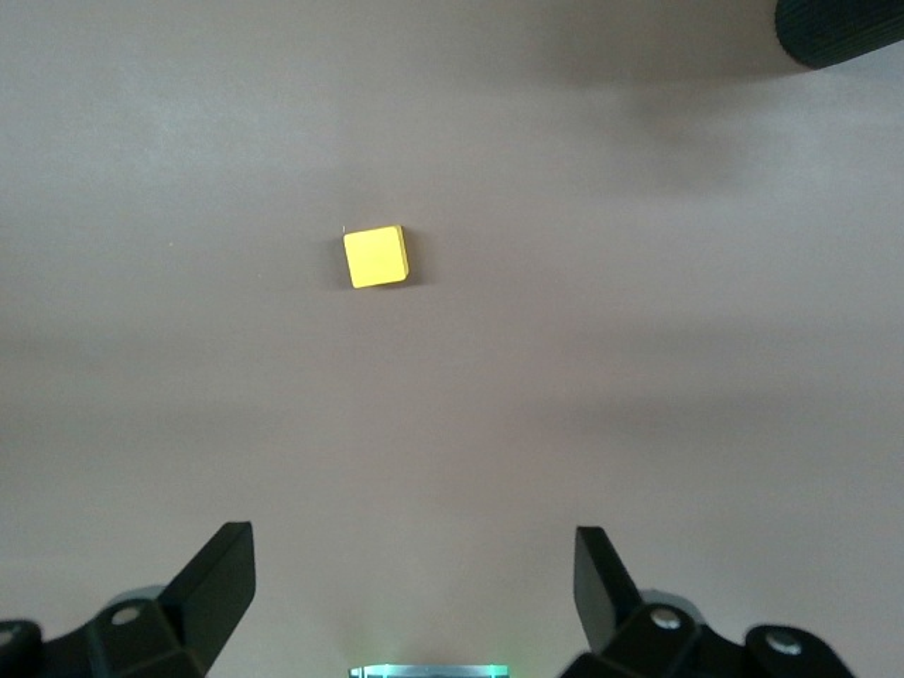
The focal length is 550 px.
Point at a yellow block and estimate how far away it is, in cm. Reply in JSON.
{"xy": [375, 253], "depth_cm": 48.7}
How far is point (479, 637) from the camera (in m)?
0.649
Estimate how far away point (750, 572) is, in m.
0.624
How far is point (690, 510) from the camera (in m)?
0.605
